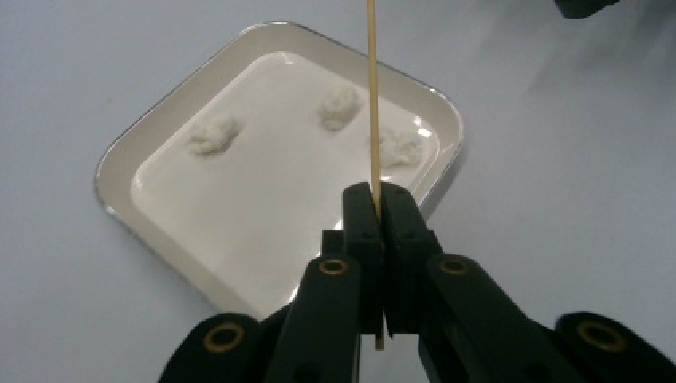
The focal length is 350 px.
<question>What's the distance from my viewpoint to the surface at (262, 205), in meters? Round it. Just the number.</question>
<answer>0.18</answer>
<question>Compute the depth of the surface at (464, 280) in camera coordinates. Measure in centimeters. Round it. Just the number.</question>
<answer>7</answer>
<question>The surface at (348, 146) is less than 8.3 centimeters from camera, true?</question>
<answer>no</answer>
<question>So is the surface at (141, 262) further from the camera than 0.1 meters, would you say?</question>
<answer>yes</answer>
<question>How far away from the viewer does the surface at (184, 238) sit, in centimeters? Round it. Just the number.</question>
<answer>17</answer>
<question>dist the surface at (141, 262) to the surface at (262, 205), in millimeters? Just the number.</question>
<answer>66</answer>
